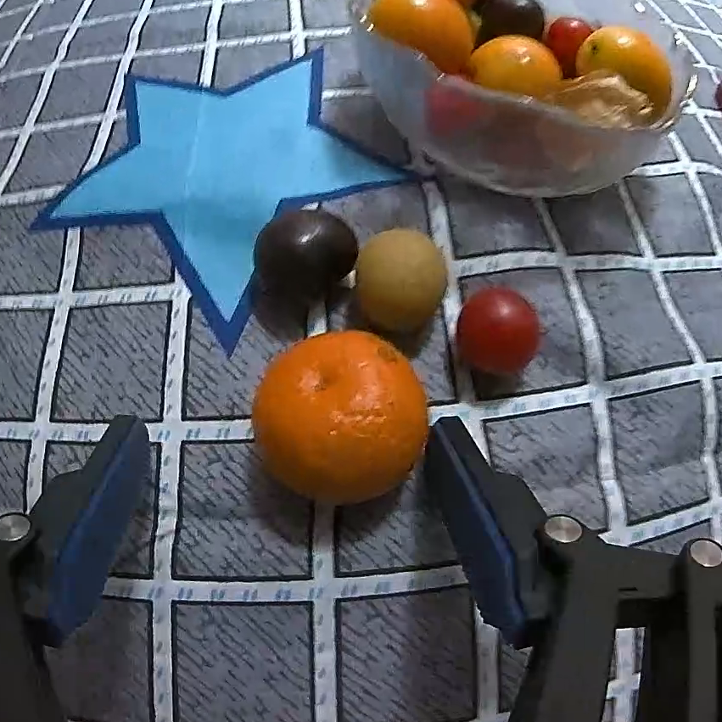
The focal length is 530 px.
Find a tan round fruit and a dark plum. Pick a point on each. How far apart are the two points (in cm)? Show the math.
Tan round fruit: pixel (400, 279), depth ≈ 12.8 cm
Dark plum: pixel (305, 252), depth ≈ 13.5 cm
Offset in the image plane ≈ 2.4 cm
Depth offset = 13.5 − 12.8 = 0.7 cm
Total distance = √(offset in the image plane² + depth offset²) = √(2.4² + 0.7²) = 2.5 cm
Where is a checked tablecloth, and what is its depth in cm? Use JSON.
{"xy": [76, 218], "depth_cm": 16.9}
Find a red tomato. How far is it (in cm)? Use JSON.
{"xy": [498, 330], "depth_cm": 12.2}
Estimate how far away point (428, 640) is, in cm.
10.1
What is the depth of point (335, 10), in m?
0.226
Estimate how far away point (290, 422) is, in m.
0.104
